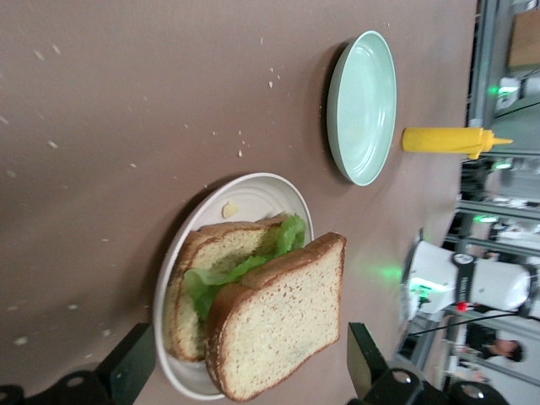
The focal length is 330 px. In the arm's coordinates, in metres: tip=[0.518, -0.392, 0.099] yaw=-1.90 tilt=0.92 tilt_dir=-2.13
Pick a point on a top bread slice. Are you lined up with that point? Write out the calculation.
Top bread slice: pixel (272, 320)
Going straight down, the gripper lands at: (134, 270)
Offset right in the picture: about 0.056 m
Offset up in the picture: about -0.038 m
Picture right, in the arm's axes = (cos(yaw), sin(yaw)) = (cos(-1.90), sin(-1.90)) = (-0.323, -0.946)
Picture up, in the arm's axes = (-sin(yaw), cos(yaw)) = (0.946, -0.323)
Move = offset right * picture right + offset up * picture up = 0.056 * (-0.323, -0.946) + (-0.038) * (0.946, -0.323) = (-0.054, -0.041) m
Target = tip + move = (0.518, -0.392) + (-0.054, -0.041) = (0.464, -0.433) m
Length of the move = sqrt((-0.054)^2 + (-0.041)^2) = 0.068 m
Lined up (within 0.02 m)? 0.068 >= 0.02, so no
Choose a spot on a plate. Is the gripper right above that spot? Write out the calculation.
Plate: pixel (360, 113)
Going straight down, the gripper lands at: (134, 270)
Offset right in the picture: about 0.361 m
Offset up in the picture: about 0.106 m
Picture right, in the arm's axes = (cos(yaw), sin(yaw)) = (cos(-1.90), sin(-1.90)) = (-0.323, -0.946)
Picture up, in the arm's axes = (-sin(yaw), cos(yaw)) = (0.946, -0.323)
Move = offset right * picture right + offset up * picture up = 0.361 * (-0.323, -0.946) + 0.106 * (0.946, -0.323) = (-0.016, -0.376) m
Target = tip + move = (0.518, -0.392) + (-0.016, -0.376) = (0.502, -0.768) m
Length of the move = sqrt((-0.016)^2 + (-0.376)^2) = 0.376 m
Lined up (within 0.02 m)? 0.376 >= 0.02, so no
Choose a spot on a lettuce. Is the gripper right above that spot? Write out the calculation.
Lettuce: pixel (205, 283)
Going straight down, the gripper lands at: (134, 270)
Offset right in the picture: about 0.036 m
Offset up in the picture: about -0.014 m
Picture right, in the arm's axes = (cos(yaw), sin(yaw)) = (cos(-1.90), sin(-1.90)) = (-0.323, -0.946)
Picture up, in the arm's axes = (-sin(yaw), cos(yaw)) = (0.946, -0.323)
Move = offset right * picture right + offset up * picture up = 0.036 * (-0.323, -0.946) + (-0.014) * (0.946, -0.323) = (-0.025, -0.030) m
Target = tip + move = (0.518, -0.392) + (-0.025, -0.030) = (0.493, -0.422) m
Length of the move = sqrt((-0.025)^2 + (-0.030)^2) = 0.039 m
Lined up (within 0.02 m)? 0.039 >= 0.02, so no
